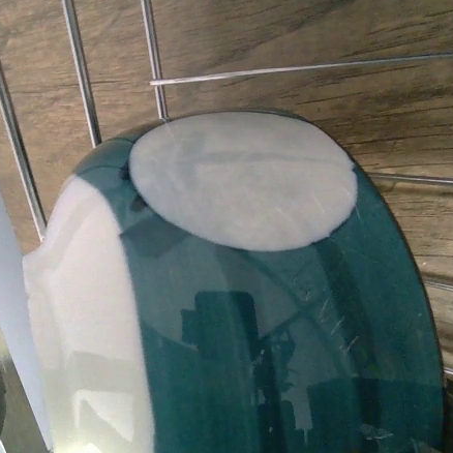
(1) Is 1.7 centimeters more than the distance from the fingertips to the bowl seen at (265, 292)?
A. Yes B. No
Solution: B. No
